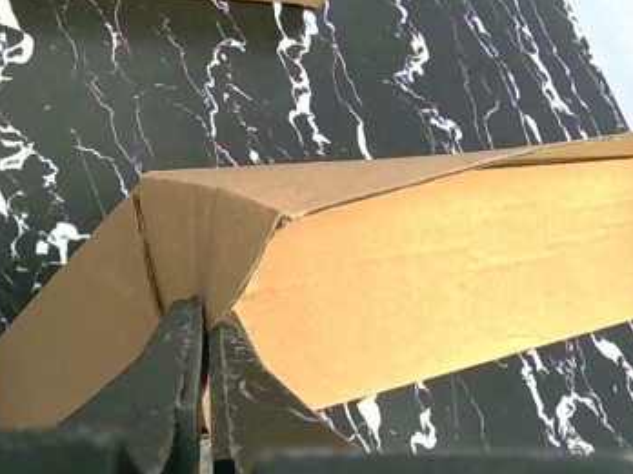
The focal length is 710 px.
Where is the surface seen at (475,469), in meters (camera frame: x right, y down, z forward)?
(0.007, 0.010, 0.033)

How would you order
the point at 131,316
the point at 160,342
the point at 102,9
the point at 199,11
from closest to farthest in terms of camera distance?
the point at 160,342 → the point at 131,316 → the point at 102,9 → the point at 199,11

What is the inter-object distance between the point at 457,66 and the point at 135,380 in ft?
1.765

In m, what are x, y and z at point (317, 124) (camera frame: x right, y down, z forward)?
(-0.001, -0.074, 0.473)

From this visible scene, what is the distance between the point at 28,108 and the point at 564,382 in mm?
403

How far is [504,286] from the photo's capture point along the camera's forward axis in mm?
233

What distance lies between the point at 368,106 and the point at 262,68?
87 mm

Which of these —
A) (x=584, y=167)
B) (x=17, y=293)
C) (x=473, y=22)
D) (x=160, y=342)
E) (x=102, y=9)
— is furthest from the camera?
(x=473, y=22)

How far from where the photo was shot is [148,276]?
159mm

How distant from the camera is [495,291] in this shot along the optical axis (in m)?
0.231

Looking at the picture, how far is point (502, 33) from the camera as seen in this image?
2.129 ft

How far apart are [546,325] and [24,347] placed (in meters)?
0.174

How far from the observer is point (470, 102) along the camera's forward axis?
0.582m

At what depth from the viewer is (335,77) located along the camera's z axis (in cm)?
50.1

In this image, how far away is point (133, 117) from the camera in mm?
390

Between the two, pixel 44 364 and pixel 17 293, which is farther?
pixel 17 293

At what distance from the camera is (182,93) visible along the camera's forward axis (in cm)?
41.6

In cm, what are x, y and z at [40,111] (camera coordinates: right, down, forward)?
(-14.4, -6.6, 35.6)

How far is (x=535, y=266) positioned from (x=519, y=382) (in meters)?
0.276

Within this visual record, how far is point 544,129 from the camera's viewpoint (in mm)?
631

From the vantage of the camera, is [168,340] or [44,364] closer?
[168,340]

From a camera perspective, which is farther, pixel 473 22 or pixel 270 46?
pixel 473 22

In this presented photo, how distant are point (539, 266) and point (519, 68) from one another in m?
0.438
